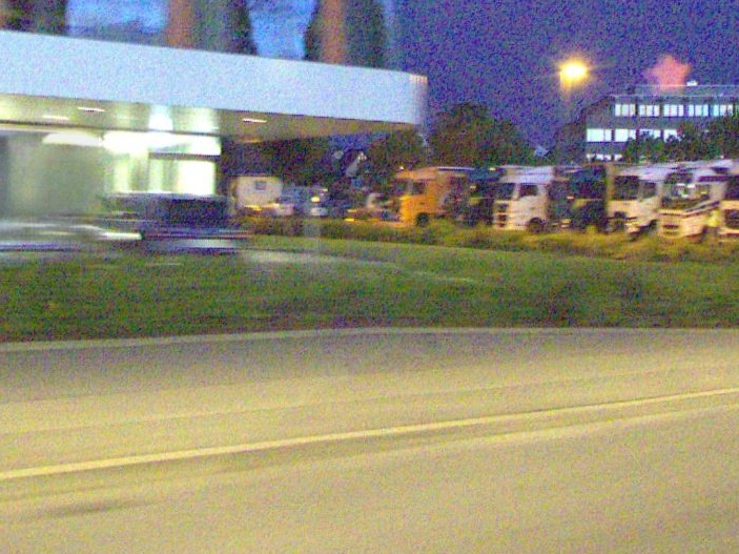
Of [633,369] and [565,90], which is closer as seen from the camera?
[633,369]

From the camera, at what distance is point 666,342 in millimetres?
13534

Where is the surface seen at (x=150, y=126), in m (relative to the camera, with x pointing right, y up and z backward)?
(-5.90, 3.89, -27.25)

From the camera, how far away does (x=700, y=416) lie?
9417mm

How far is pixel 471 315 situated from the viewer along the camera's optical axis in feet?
46.2

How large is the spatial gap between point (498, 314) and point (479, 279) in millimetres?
522

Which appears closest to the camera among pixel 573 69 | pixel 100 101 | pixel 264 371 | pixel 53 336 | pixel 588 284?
pixel 264 371

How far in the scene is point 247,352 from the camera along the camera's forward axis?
36.2 ft

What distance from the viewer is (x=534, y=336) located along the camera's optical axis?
44.2 feet

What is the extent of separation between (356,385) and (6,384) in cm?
311

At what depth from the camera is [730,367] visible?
11.6m

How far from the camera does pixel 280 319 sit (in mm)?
12902

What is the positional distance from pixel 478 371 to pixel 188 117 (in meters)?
14.9

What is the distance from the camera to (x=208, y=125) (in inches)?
1039

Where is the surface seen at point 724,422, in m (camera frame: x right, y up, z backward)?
(2.91, -1.15, -9.10)

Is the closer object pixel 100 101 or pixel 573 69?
pixel 100 101

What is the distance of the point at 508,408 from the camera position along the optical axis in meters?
8.82

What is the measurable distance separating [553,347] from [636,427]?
3.89 metres

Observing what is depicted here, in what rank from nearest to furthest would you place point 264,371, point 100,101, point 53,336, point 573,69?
point 264,371, point 53,336, point 100,101, point 573,69

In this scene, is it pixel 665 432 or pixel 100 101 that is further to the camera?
pixel 100 101

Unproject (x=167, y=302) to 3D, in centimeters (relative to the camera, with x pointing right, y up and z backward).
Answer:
(-254, -30, -1278)

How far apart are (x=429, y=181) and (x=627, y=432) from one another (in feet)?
194

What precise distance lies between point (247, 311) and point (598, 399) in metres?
4.84
